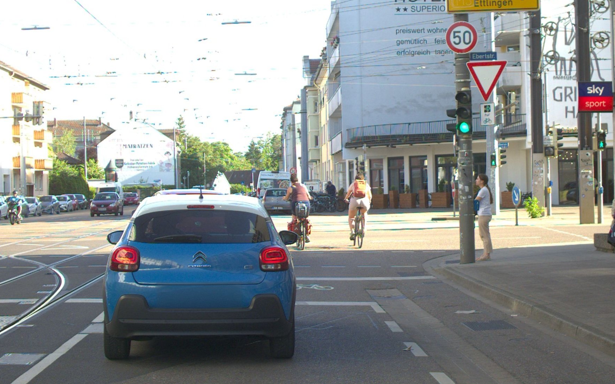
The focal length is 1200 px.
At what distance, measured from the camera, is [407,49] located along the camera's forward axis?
72.6 meters

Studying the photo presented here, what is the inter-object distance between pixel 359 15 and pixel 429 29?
436 centimetres

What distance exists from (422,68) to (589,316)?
60634 millimetres

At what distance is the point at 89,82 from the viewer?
42.7 meters

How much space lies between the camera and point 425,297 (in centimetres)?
1732

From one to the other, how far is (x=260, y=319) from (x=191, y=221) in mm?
1023

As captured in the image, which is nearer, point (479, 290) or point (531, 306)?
point (531, 306)

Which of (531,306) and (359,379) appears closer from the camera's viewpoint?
(359,379)

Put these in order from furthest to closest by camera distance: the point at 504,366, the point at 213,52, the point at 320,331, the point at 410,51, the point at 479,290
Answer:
1. the point at 410,51
2. the point at 213,52
3. the point at 479,290
4. the point at 320,331
5. the point at 504,366

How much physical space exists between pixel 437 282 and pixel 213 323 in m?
9.99

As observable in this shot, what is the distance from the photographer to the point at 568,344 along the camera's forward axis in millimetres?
11559

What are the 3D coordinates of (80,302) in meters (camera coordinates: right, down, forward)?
(-3.02, 1.46, 15.97)

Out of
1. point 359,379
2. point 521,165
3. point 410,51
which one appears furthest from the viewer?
point 410,51

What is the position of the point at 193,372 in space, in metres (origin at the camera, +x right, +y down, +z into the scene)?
(-0.95, 1.50, 10.05)

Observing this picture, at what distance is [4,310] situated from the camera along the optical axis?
15.0 meters

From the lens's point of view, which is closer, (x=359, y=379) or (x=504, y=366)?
(x=359, y=379)

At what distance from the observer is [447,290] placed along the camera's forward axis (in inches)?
713

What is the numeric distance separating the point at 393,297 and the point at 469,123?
184ft

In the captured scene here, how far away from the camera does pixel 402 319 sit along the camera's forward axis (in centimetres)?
1442

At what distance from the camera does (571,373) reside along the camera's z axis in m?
9.78

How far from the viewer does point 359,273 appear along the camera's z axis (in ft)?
69.7

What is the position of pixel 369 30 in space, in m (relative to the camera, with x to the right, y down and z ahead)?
(3.75, -9.75, 72.78)

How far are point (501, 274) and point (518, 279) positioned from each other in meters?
0.79
